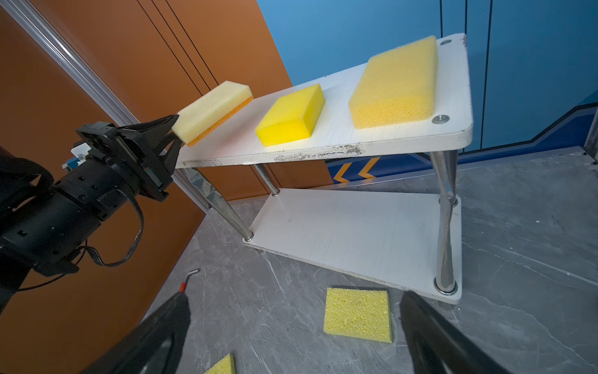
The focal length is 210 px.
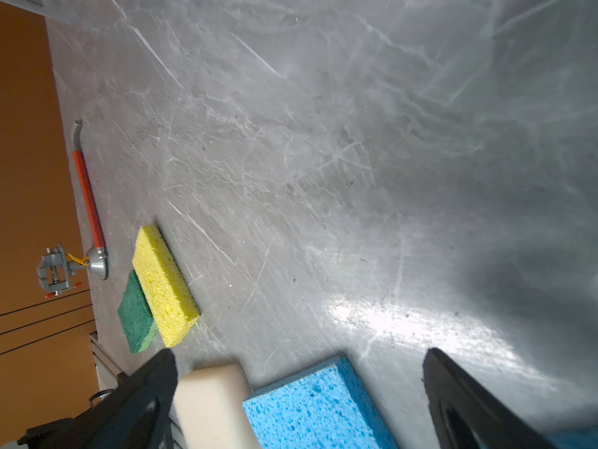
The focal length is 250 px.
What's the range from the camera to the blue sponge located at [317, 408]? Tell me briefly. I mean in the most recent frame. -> 16.9 cm.
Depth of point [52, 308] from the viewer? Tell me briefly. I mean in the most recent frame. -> Estimated at 58.6 cm.
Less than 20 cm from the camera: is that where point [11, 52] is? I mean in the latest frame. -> No
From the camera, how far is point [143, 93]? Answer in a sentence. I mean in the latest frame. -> I'd estimate 29.5 cm.
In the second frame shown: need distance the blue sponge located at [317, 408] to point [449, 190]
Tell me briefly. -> Best guess: 15.0 cm.
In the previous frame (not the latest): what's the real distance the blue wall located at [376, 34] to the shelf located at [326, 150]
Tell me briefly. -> Estimated: 35.6 cm.
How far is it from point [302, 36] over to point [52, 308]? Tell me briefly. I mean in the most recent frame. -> 77.3 cm or so.
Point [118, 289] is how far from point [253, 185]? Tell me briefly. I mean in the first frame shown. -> Best guess: 53.4 cm.
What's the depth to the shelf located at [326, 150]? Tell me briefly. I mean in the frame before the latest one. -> 22.8 cm, roughly.
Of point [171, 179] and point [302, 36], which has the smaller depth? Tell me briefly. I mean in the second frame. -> Point [302, 36], I think.
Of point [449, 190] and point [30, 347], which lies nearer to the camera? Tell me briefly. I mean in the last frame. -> Going with point [449, 190].
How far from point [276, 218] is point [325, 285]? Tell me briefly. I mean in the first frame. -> Estimated: 22.0 cm.
